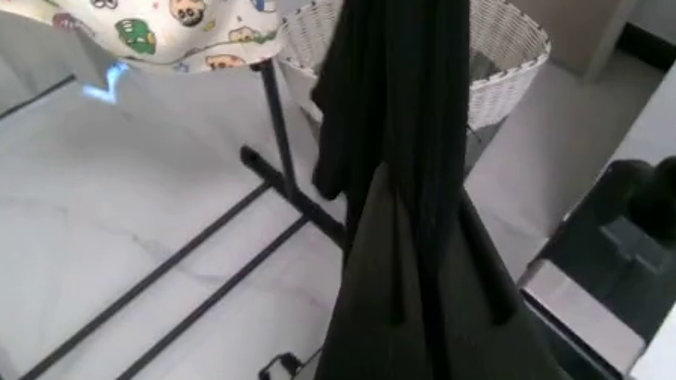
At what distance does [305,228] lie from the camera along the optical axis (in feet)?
3.828

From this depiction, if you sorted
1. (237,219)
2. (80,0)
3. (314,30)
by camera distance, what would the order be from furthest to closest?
(237,219) → (314,30) → (80,0)

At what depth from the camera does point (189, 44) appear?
2.088 feet

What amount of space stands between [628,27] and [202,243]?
55.15 inches

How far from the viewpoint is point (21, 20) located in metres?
1.263

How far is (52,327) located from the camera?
41.35 inches

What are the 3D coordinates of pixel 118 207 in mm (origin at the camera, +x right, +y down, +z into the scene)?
(-527, 42, 1211)

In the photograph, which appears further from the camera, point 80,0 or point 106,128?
point 106,128

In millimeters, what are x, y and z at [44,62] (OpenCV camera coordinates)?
(-795, -347, 1369)

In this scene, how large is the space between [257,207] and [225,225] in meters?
0.085

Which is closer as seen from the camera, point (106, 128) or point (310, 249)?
point (310, 249)

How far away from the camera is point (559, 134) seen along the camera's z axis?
1.324 metres

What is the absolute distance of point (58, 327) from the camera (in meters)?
1.050

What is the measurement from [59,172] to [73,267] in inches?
11.09

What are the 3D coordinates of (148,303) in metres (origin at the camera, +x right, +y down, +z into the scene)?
(-0.402, 0.244, 1.069)

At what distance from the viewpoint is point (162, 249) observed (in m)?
1.146

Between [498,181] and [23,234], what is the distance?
1151 mm

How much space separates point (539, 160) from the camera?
1274mm

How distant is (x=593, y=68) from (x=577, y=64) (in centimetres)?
5.3

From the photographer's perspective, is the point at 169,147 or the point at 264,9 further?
the point at 169,147

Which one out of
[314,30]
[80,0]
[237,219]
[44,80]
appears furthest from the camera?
[44,80]

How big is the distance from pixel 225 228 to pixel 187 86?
0.499 m

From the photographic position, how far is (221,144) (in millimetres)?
1313
